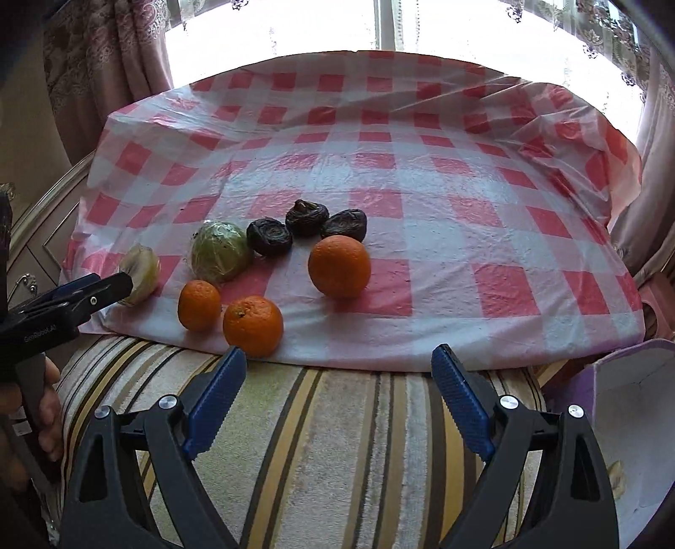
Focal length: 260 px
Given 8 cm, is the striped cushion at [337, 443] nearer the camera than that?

no

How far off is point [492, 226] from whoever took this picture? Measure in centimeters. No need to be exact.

Roughly 24 cm from the viewpoint.

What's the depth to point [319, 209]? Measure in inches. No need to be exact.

Close to 9 in.

